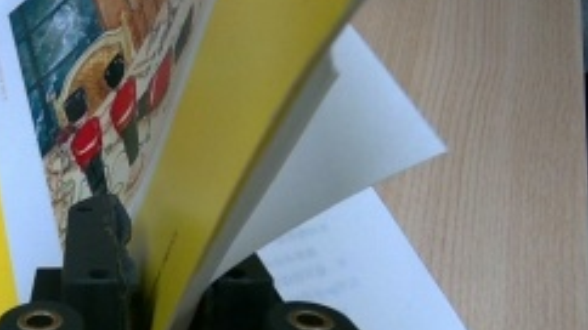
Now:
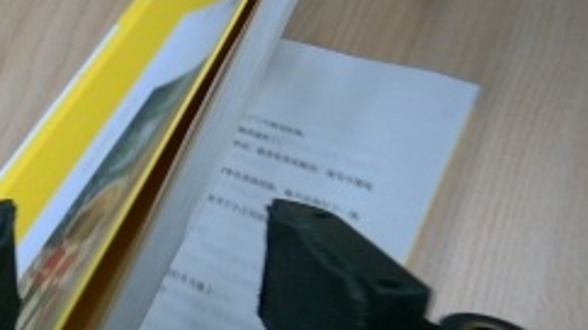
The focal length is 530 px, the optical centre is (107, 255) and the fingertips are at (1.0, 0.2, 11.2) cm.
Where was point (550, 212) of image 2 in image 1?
[499, 221]
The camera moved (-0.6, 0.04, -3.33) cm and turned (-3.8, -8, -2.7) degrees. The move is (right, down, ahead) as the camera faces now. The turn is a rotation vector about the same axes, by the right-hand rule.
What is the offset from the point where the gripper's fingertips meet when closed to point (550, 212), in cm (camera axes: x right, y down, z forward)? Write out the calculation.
In image 1: (499, 221)
Lens distortion: small
Without the rotation = (499, 221) rotated by (3.8, 8, 2.7) degrees = (633, 202)
Parallax in x = 633 - 550 = 83 px
Pixels from centre = 633 - 107 = 526 px
Depth = (focal length * move right - pixels from centre * move ahead) / parallax = (530 * (-0.6) - 526 * (-3.33)) / 83 = (-318 - (-1751.58)) / 83 = 1433.58 / 83 = 17.3 cm
Right of the camera: about 14.7 cm
Down from the camera: about -1.4 cm
Offset = (right, down, depth) - fingertips = (14.7, -1.4, 17.3) - (1.0, 0.2, 11.2) = (13.7, -1.6, 6.1) cm
Between the fingers? no
